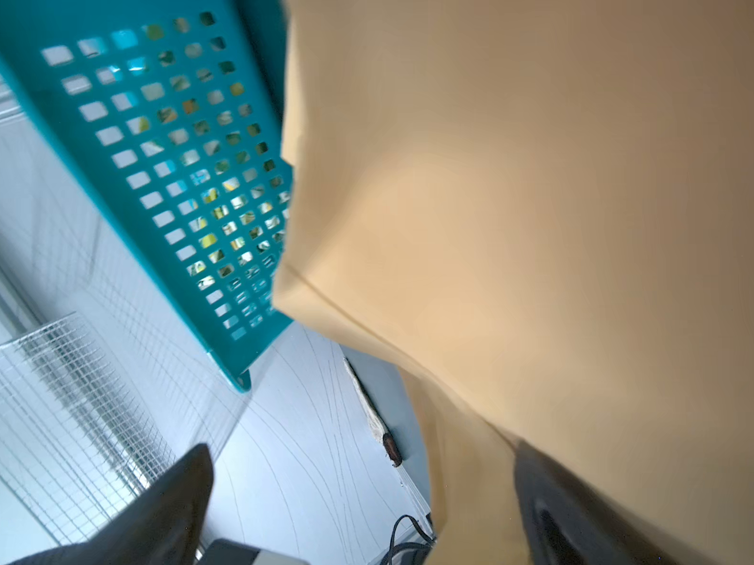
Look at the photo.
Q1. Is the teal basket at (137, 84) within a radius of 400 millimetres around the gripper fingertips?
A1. Yes

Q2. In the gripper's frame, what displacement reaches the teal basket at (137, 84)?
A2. Left: 109 millimetres, up: 96 millimetres and forward: 121 millimetres

